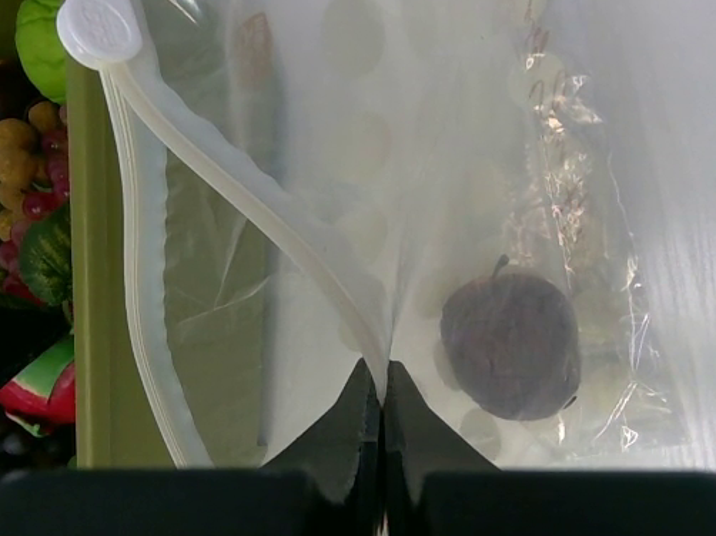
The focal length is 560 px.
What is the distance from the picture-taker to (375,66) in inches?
12.22

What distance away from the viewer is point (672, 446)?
0.280 meters

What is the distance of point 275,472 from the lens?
0.035m

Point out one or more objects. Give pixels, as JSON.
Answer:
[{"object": "zipper", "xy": [257, 218]}]

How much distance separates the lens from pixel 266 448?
0.361m

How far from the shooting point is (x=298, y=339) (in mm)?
342

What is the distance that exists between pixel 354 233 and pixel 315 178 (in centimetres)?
3.7

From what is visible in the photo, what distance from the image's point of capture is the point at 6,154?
0.363 meters

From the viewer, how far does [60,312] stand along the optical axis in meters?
0.300

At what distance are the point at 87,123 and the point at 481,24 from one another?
20.0cm

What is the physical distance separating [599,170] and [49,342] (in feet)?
0.967

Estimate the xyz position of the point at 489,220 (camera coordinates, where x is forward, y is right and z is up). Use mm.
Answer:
(294, 70, 25)

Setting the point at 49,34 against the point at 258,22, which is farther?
the point at 49,34

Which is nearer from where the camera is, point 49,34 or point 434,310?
point 434,310

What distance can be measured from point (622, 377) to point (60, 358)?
30.9cm

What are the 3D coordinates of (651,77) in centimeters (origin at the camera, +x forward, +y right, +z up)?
(27.4, 14.6, 9.5)

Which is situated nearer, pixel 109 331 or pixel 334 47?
pixel 109 331

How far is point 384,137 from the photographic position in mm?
310
